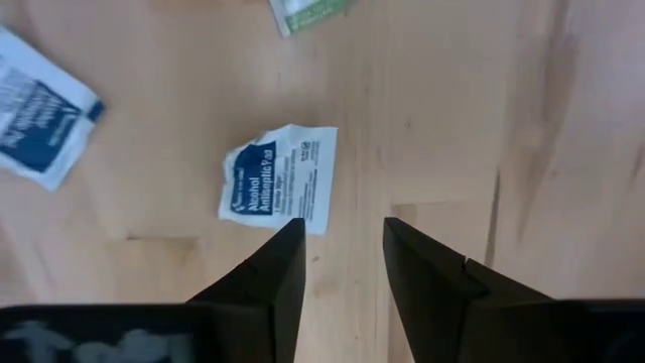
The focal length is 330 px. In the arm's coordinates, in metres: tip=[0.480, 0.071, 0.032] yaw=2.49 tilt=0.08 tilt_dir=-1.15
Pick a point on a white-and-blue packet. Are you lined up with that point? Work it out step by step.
White-and-blue packet: at (277, 182)
Where the gripper would land: (352, 198)
Gap right in the picture ≈ -0.031 m
Gap up in the picture ≈ 0.009 m
Picture right, in the arm's axes = (cos(yaw), sin(yaw)) = (cos(2.49), sin(2.49)) = (-0.795, 0.606)
Picture up, in the arm's axes = (-sin(yaw), cos(yaw)) = (-0.606, -0.795)
Move = gap right × picture right + gap up × picture up = -0.031 × (-0.795, 0.606) + 0.009 × (-0.606, -0.795) = (0.019, -0.026) m
New position = tip + move = (0.480, 0.071) + (0.019, -0.026) = (0.499, 0.045) m
Distance to move = √(0.019² + (-0.026)²) = 0.032 m
Lined up (within 0.02 m)? 0.032 ≥ 0.02, so no
